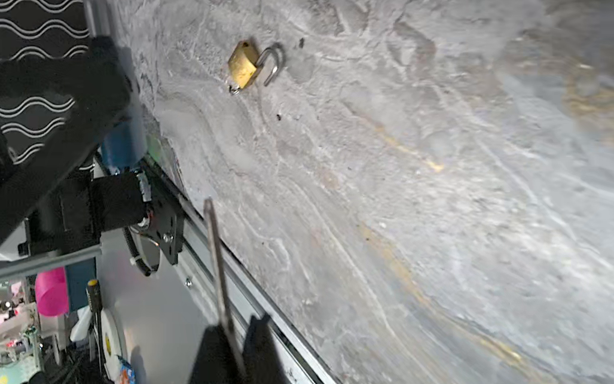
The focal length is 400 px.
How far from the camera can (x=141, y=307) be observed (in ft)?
1.95

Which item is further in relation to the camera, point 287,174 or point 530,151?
point 287,174

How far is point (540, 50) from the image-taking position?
157mm

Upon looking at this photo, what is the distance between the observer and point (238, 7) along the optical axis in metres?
0.29

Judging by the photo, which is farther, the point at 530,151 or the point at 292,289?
the point at 292,289

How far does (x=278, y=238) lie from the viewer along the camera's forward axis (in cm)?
30.5

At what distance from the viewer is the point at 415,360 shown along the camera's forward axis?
0.23 metres

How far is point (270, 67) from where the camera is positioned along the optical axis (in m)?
0.27

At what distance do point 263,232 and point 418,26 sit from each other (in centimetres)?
18.7

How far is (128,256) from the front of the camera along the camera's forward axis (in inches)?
24.21

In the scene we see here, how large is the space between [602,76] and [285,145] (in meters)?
0.17

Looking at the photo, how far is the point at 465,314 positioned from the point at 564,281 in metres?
0.05

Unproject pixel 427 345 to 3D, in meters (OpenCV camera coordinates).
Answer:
(0.056, 0.068, 0.227)

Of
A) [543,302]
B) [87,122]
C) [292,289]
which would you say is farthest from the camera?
[292,289]

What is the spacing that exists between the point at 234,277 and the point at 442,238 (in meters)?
0.21

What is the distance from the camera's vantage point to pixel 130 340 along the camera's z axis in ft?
2.21

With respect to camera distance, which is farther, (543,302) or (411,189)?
(411,189)

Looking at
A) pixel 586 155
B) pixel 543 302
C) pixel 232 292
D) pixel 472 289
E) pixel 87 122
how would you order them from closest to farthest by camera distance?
pixel 87 122 → pixel 586 155 → pixel 543 302 → pixel 472 289 → pixel 232 292

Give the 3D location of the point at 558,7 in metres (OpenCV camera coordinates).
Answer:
(0.086, -0.062, 0.149)

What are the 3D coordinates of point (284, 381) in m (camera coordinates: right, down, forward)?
(-0.005, 0.032, 0.082)

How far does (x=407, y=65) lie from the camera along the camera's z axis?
197mm

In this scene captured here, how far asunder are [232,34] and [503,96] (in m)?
0.20

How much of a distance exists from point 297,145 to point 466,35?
0.407ft
